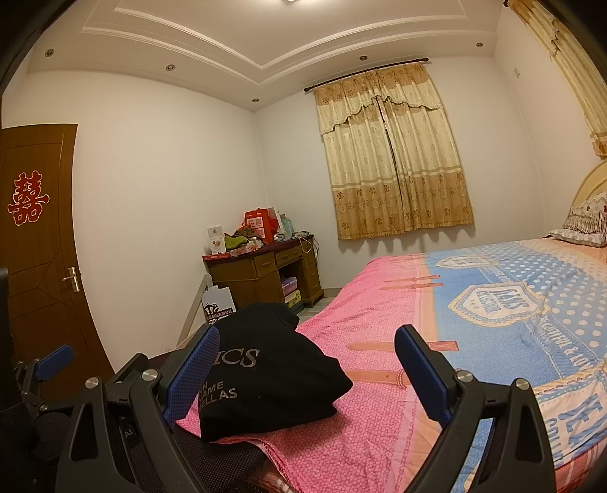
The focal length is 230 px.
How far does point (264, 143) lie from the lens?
2.758 metres

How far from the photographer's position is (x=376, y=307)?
29.56 inches

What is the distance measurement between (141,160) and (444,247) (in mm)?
2911

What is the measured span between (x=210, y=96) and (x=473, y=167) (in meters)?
2.989

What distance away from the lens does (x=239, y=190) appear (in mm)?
2410

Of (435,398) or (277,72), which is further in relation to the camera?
(277,72)

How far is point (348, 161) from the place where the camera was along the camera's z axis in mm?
2377

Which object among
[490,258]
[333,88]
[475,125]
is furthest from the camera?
[333,88]

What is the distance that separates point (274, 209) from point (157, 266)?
145.4cm

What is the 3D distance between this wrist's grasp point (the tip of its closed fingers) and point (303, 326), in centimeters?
61.6

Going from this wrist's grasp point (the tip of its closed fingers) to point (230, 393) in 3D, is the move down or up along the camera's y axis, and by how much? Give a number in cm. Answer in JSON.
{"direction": "down", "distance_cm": 13.9}

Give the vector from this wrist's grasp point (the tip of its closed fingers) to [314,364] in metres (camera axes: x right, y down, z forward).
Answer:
(0.007, 0.114, 0.179)

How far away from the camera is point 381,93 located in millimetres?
2052

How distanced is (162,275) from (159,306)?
240 mm

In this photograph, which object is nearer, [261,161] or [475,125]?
[475,125]

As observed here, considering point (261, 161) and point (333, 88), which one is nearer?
point (333, 88)

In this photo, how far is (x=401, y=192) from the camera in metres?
2.216

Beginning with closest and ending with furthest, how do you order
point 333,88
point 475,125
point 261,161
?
point 475,125 < point 333,88 < point 261,161

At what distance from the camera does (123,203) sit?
125.0 centimetres

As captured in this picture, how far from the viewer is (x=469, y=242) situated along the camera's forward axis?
198.1cm

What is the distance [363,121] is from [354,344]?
97.41 inches

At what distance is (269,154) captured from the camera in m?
2.761

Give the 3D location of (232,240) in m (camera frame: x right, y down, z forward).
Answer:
(-0.664, -0.160, 1.961)

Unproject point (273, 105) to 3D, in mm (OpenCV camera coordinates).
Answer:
(-470, -2063, 2619)

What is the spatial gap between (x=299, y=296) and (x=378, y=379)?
2052 millimetres

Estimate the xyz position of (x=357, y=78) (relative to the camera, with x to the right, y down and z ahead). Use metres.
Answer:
(0.584, -2.137, 2.104)

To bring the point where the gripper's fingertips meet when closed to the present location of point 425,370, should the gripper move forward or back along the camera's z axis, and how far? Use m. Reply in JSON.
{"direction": "back", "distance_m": 0.045}
